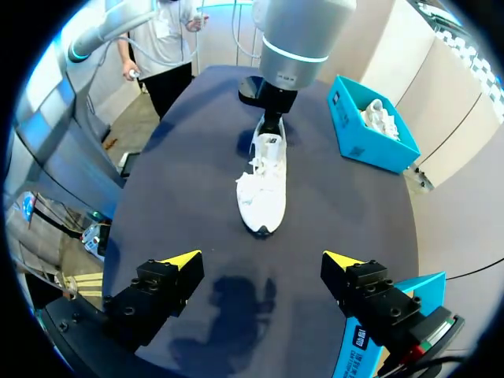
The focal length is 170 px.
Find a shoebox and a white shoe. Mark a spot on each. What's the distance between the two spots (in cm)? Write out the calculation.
Shoebox: at (365, 145), depth ≈ 42.1 cm
White shoe: at (261, 185), depth ≈ 32.7 cm
Difference in the image plane ≈ 33.9 cm
Depth difference = 42.1 − 32.7 = 9.4 cm
Total distance = √(difference in the image plane² + depth difference²) = √(33.9² + 9.4²) = 35.2 cm
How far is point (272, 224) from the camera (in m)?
0.317
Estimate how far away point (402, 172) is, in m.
0.509
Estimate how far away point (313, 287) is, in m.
0.316
